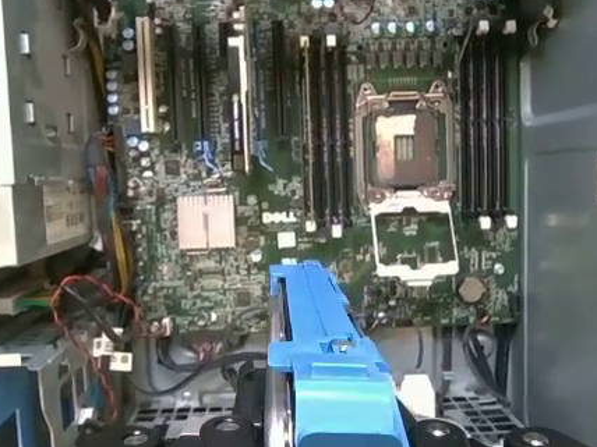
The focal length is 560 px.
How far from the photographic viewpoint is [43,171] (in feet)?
1.054

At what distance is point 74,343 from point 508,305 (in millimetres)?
336

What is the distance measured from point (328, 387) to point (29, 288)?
1.070ft

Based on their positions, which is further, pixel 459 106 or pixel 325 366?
pixel 459 106

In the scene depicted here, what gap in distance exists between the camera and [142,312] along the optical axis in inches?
17.41

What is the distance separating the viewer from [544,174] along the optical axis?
418 millimetres

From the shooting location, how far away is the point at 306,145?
43.6 centimetres

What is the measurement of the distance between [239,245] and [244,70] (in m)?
0.143

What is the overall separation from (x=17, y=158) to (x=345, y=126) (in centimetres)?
24.1

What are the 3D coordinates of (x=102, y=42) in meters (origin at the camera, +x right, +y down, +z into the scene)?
(-0.152, -0.140, 0.418)

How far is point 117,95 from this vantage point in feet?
1.386

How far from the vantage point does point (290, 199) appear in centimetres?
44.0

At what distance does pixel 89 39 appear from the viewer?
15.75 inches

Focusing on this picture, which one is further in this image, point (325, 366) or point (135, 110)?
point (135, 110)

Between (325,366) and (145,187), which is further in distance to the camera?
(145,187)

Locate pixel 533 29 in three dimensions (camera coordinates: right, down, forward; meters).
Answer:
(0.174, -0.144, 0.419)

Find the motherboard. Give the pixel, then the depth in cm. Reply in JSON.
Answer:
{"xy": [354, 162], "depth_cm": 43.9}

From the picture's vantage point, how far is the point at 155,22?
0.413m
